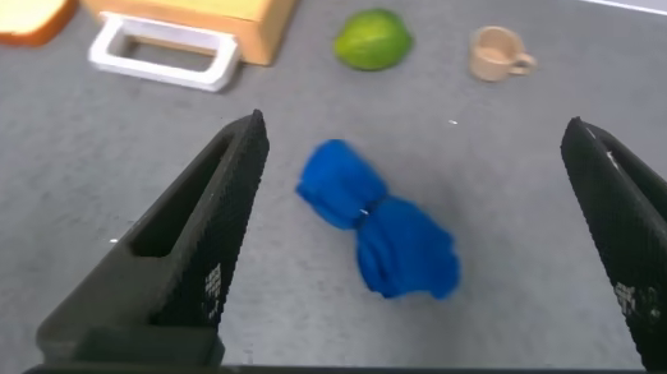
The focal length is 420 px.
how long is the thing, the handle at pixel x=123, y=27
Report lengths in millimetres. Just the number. 153
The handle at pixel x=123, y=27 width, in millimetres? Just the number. 64
